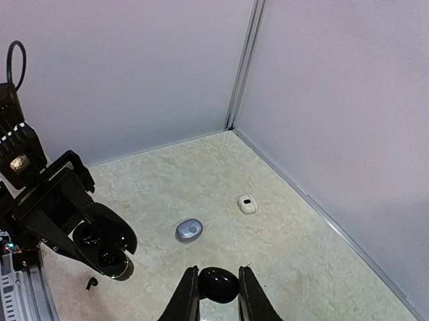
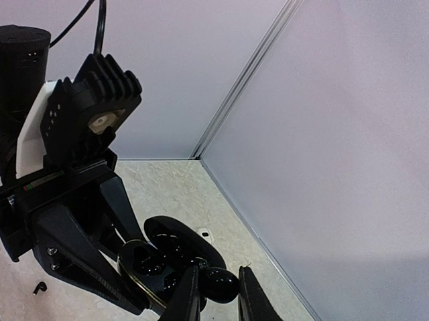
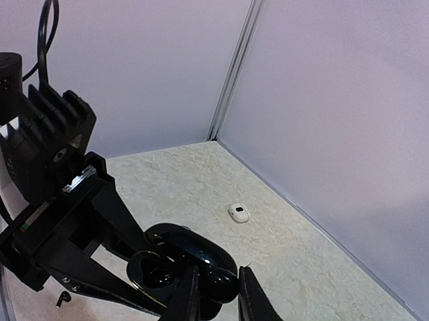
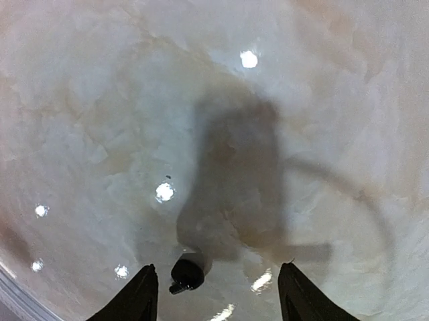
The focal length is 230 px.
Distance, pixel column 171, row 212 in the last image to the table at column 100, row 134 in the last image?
5.3 cm
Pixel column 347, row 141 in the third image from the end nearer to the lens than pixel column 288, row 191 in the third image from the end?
yes
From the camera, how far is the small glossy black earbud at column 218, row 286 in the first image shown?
8.2 cm
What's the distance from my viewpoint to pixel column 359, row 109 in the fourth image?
8.5 cm
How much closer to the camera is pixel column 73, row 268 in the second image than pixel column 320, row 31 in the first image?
38.4 cm
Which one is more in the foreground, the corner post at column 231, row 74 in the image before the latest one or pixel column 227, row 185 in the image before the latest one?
pixel column 227, row 185 in the image before the latest one
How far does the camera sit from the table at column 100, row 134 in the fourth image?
10.3 cm
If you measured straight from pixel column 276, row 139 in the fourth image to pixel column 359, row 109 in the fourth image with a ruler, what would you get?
4.0 cm
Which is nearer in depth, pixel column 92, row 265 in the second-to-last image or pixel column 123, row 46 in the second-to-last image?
pixel column 92, row 265 in the second-to-last image
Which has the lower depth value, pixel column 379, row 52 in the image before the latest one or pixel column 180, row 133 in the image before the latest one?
pixel column 379, row 52 in the image before the latest one
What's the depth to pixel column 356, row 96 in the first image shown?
47.9 cm
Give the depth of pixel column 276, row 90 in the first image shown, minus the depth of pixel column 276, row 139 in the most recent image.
59.3 cm
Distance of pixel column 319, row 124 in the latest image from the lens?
9.0 cm
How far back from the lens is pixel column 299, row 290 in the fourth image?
6.8 cm
